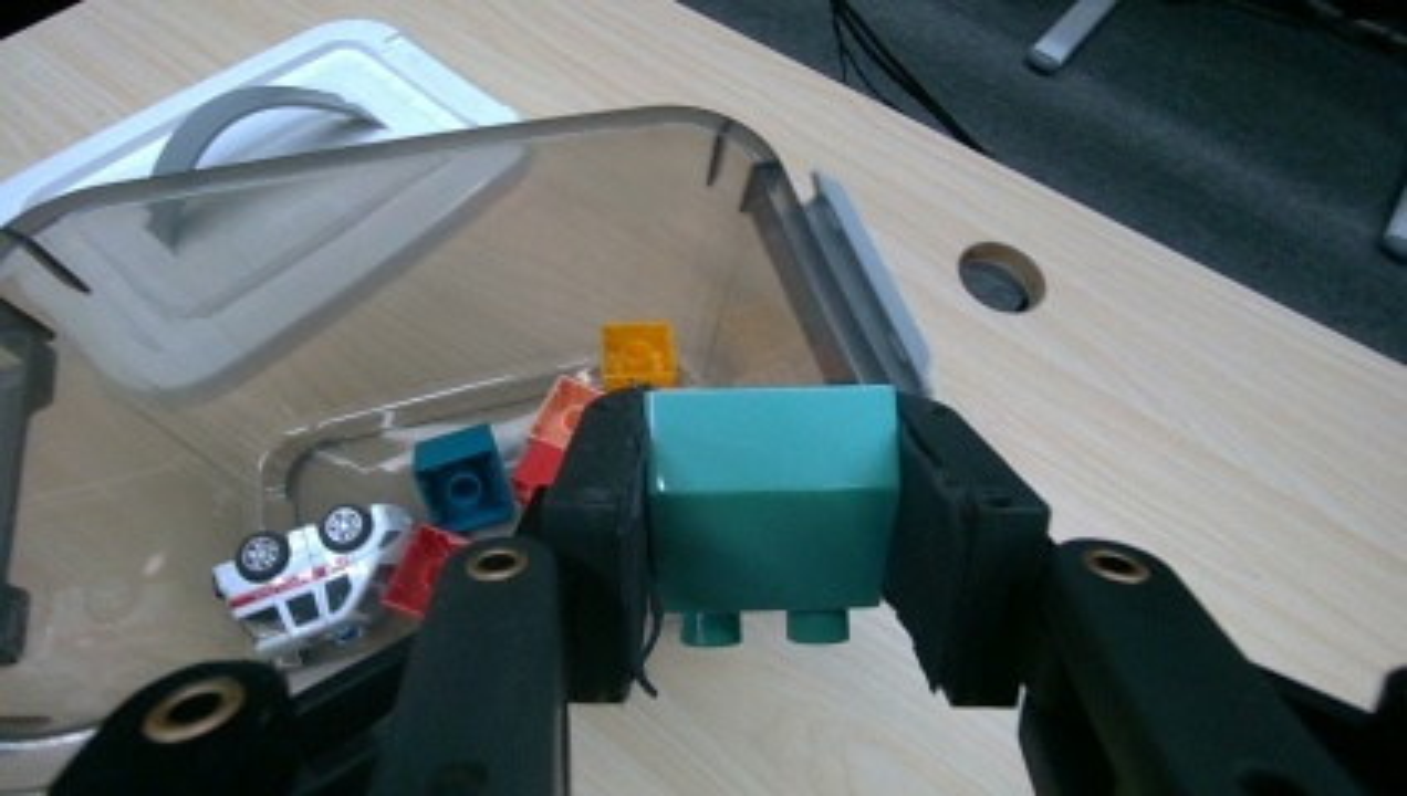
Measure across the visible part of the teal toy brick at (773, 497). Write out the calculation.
True span ≈ 2.8 cm
Opposite edges: (773, 389), (773, 608)
Span in pixels = 608 - 389 = 219 px
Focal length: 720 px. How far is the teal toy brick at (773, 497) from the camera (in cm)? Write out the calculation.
Depth = focal length * true span / span in pixels = 720 * 2.8 / 219 = 9.2 cm
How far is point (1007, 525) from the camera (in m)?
0.072
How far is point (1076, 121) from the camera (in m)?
1.468
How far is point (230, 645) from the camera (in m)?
0.268
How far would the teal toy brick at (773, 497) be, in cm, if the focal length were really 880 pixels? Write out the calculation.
Depth = focal length * true span / span in pixels = 880 * 2.8 / 219 = 11.3 cm
